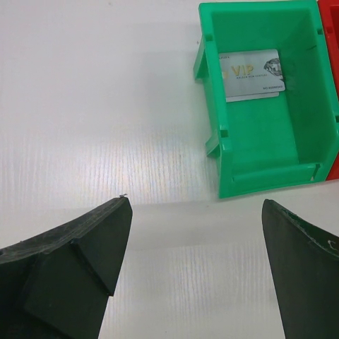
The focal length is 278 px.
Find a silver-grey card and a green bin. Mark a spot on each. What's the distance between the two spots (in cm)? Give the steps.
Silver-grey card: at (251, 74), depth ≈ 32.9 cm
Green bin: at (271, 151), depth ≈ 32.6 cm
Gap across the image ≈ 9.6 cm
Depth gap = 32.9 - 32.6 = 0.3 cm
Straight-line distance = sqrt(gap across the image^2 + depth gap^2) = sqrt(9.6^2 + 0.3^2) = 9.6 cm
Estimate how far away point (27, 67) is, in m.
0.296
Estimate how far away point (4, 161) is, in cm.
28.2
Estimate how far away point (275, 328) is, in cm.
30.6
